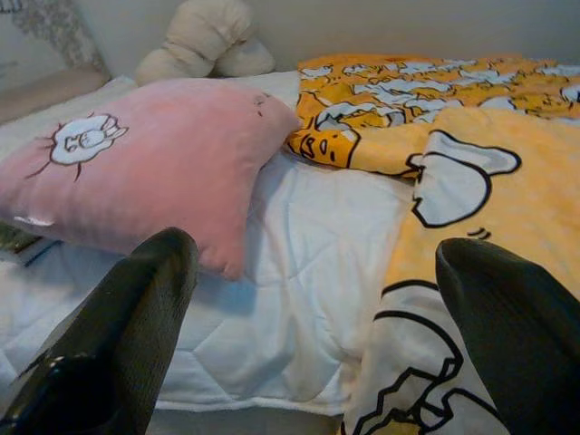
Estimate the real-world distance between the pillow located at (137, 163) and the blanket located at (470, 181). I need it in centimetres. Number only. 33.7
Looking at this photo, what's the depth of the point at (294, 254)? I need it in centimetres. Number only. 37.9
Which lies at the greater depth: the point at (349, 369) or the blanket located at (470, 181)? blanket located at (470, 181)
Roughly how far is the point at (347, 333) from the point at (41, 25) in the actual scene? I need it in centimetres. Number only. 135.4
